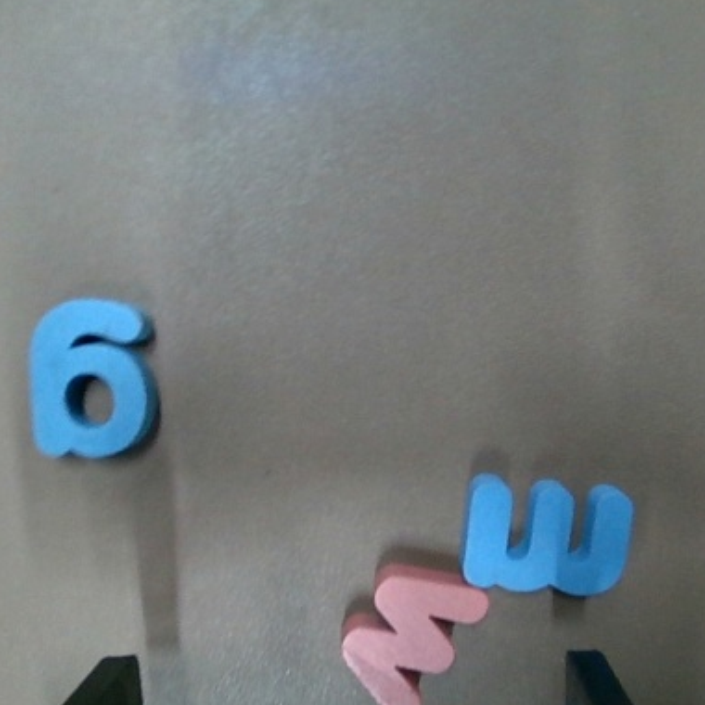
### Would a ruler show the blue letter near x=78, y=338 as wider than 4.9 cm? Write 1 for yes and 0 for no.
0

